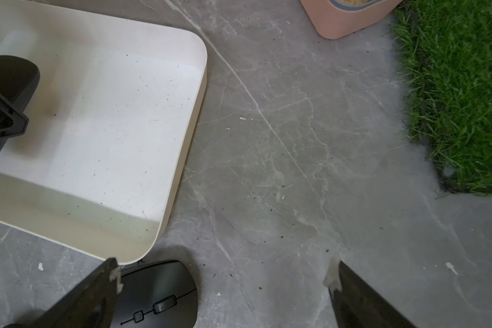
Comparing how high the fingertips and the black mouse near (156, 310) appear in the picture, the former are higher.
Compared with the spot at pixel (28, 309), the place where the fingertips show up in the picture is higher.
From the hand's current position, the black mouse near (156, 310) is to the left.
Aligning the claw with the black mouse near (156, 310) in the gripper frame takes 1.8 inches left and 3.6 inches down.
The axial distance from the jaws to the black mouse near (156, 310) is 1.3 inches.
